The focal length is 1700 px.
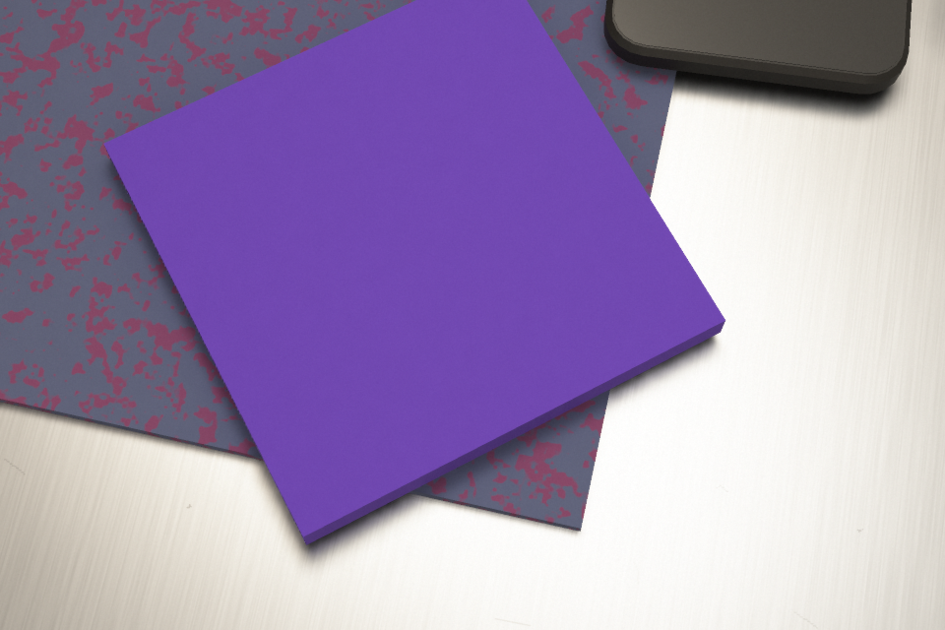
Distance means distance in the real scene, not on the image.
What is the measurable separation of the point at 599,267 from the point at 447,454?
56 millimetres

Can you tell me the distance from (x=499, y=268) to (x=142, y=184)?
84mm

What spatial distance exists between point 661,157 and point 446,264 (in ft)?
0.201

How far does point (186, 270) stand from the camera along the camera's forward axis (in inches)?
15.05

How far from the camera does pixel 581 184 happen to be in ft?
1.281

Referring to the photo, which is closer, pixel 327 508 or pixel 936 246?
pixel 327 508

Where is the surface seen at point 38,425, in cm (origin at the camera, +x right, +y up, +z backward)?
(-9.7, -2.5, -38.0)

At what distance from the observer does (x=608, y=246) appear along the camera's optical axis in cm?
38.5

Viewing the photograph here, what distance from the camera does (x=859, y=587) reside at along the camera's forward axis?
369 millimetres

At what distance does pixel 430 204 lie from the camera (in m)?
0.388

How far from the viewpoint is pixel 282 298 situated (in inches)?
14.96

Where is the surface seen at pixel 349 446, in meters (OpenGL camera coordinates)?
(-0.027, -0.028, -0.368)

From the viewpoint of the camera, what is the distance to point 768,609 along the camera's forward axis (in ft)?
1.205

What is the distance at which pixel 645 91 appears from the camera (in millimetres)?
408

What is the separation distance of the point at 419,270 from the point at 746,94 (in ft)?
0.307

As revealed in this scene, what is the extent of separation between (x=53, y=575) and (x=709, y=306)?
0.156 meters

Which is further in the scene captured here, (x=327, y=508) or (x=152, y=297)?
(x=152, y=297)

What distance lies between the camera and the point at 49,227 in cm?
39.4

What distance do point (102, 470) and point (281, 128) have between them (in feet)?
0.289

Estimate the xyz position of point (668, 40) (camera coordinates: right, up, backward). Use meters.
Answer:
(0.047, 0.065, -0.403)
